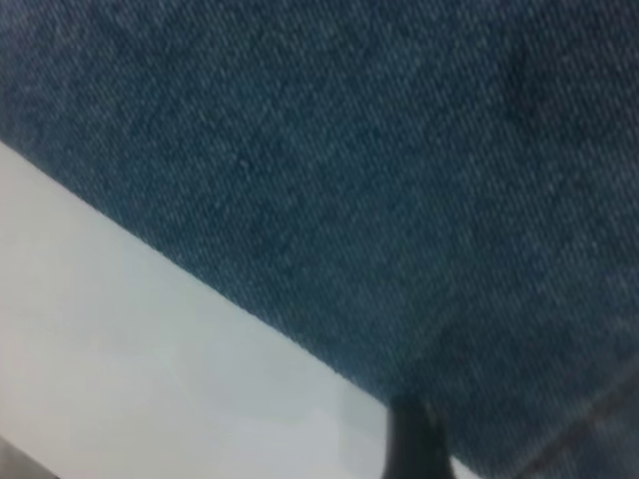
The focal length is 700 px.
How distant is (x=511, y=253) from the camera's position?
0.436 feet

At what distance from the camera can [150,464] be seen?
18.2cm

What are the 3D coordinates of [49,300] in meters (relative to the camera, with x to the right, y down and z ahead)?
(-0.069, 0.016, 0.177)

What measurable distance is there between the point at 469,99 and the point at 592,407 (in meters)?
0.062

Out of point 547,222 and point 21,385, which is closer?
point 547,222

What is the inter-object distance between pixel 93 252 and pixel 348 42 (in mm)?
81

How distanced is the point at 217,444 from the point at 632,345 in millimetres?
99

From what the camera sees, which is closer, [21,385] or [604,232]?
[604,232]

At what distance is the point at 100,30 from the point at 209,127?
30 mm

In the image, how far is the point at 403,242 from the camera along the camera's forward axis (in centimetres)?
13.7

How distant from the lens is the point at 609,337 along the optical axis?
131mm

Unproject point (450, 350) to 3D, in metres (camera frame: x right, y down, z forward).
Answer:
(0.026, 0.022, 0.138)

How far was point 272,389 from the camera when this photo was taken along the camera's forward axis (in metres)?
0.165

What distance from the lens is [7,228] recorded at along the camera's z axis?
0.175 meters

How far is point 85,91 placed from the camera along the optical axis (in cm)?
14.6

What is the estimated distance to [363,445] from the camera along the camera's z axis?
0.532 ft

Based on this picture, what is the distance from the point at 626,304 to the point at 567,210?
20mm

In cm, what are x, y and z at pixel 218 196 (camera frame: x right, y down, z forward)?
(-2.1, -0.9, 14.4)

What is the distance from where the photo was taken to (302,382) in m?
0.163

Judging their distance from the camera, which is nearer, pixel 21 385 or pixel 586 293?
pixel 586 293

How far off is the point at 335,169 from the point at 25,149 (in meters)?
0.068
